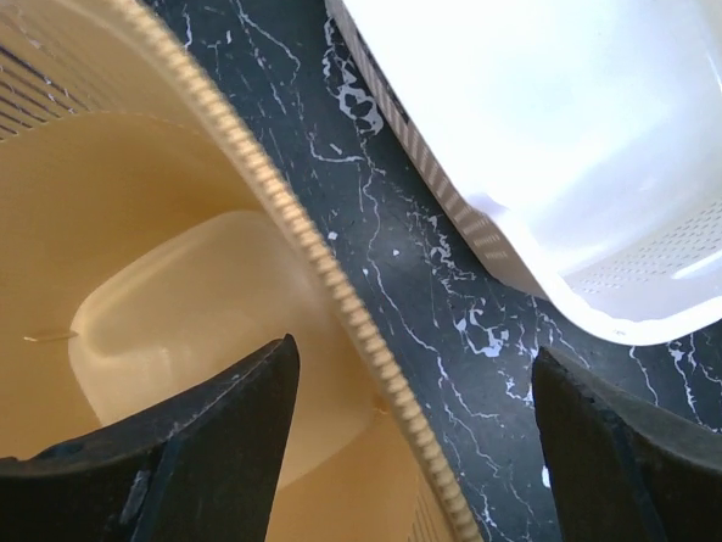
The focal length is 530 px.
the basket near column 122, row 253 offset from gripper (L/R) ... 0.198 m to the left
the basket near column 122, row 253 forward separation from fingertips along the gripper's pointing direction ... 0.157 m
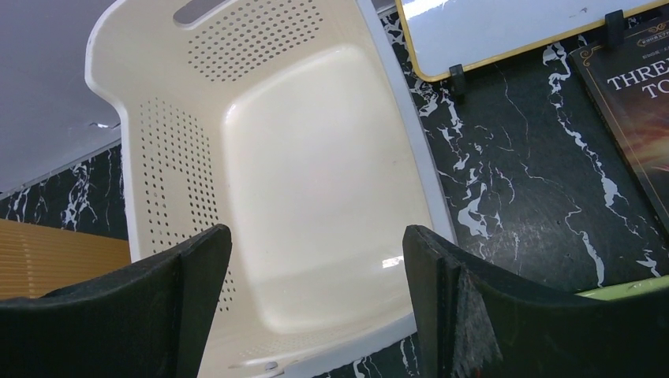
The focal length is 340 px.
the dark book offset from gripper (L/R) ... 0.294 m to the right
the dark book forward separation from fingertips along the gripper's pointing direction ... 0.215 m
